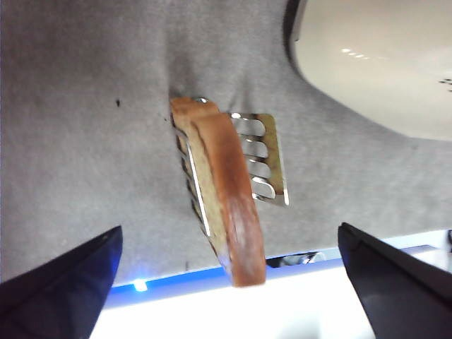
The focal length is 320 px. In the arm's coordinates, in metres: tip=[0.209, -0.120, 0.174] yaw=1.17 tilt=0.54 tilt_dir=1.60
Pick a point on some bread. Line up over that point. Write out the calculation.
Bread: pixel (236, 240)
Spot straight below the gripper: (137, 181)
Gap right in the image ≈ 0.018 m
Gap up in the image ≈ -0.011 m
Image right, in the arm's axes = (cos(yaw), sin(yaw)) = (cos(1.17), sin(1.17)) = (0.390, 0.921)
Image up, in the arm's axes = (-sin(yaw), cos(yaw)) = (-0.921, 0.390)
Move = gap right × image right + gap up × image up = 0.018 × (0.390, 0.921) + (-0.011) × (-0.921, 0.390) = (0.017, 0.012) m
New position = tip + move = (0.209, -0.120) + (0.017, 0.012) = (0.226, -0.108) m
Length of the move = √(0.017² + 0.012²) = 0.021 m
Lined up to begin with (within 0.02 m)? 0.021 ≥ 0.02, so no
